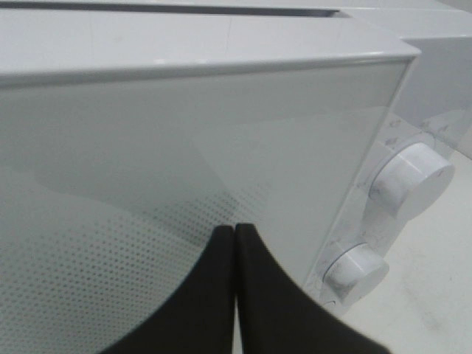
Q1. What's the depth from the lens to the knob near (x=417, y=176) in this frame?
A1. ~16.2 centimeters.

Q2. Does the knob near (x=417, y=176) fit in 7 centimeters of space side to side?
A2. Yes.

